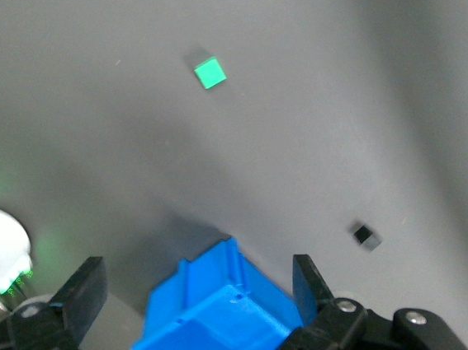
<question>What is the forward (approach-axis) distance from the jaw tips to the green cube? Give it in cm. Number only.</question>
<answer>35.2</answer>
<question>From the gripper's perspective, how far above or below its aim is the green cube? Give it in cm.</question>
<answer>up 16.4</answer>
